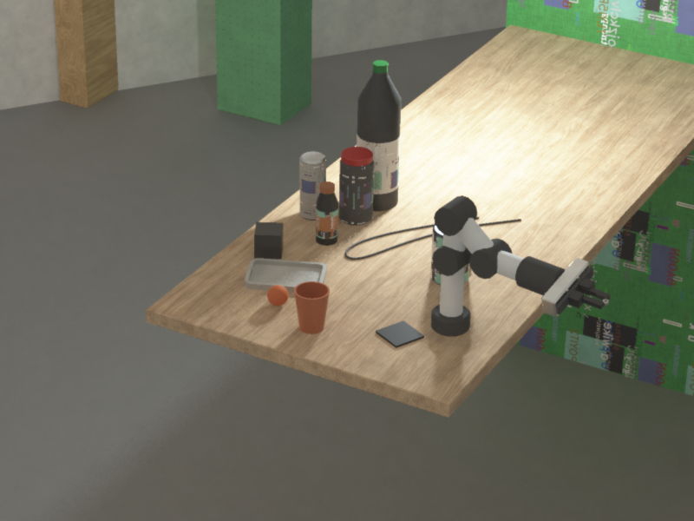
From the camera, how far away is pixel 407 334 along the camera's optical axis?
3476 millimetres

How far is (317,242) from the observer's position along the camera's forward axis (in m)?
3.79

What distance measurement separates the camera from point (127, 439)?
4.79 meters

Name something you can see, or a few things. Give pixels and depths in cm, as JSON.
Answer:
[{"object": "bottle", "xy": [326, 214], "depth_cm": 374.2}, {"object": "cup", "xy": [311, 306], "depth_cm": 344.4}]

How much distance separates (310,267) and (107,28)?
9.873ft

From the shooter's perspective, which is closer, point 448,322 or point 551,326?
point 448,322

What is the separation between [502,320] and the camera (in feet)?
11.60

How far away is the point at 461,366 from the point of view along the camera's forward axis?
3395mm

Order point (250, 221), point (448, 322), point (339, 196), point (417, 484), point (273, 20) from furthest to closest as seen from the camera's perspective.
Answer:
point (273, 20)
point (250, 221)
point (417, 484)
point (339, 196)
point (448, 322)

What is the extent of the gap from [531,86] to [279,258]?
40.20 inches

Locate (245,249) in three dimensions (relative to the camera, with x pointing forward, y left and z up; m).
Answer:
(3.757, 0.200, 0.021)

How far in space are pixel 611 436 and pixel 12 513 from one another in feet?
4.96

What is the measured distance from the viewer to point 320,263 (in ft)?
12.10

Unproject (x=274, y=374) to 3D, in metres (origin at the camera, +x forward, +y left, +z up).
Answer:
(5.067, 0.193, -0.304)

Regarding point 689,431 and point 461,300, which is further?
point 689,431

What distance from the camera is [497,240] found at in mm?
3409

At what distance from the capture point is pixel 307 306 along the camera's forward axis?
344.5 centimetres

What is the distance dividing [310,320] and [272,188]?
257.7 cm
